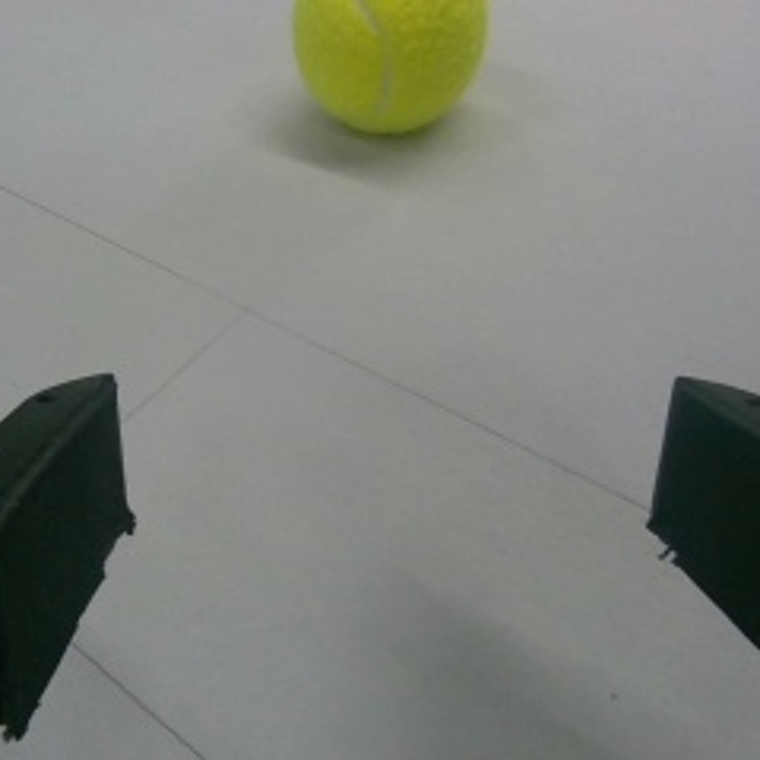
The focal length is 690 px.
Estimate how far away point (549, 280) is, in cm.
20.0
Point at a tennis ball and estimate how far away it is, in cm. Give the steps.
Pixel: (387, 52)
Edge pixels: (299, 66), (476, 66)
Size in the image = 476 - 299 = 177 px
Physical size: about 5.8 cm
Depth = focal length * physical size / size in the image = 690 * 5.8 / 177 = 22.6 cm
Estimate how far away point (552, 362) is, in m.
0.179
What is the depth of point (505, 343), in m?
0.184
